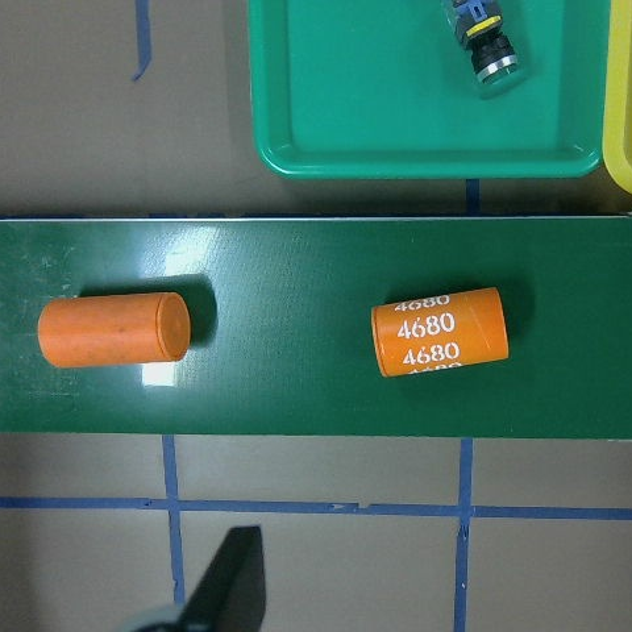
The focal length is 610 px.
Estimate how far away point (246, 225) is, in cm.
40.5
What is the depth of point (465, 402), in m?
0.42
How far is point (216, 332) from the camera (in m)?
0.42
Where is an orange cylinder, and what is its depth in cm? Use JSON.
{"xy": [448, 329], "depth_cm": 37.9}
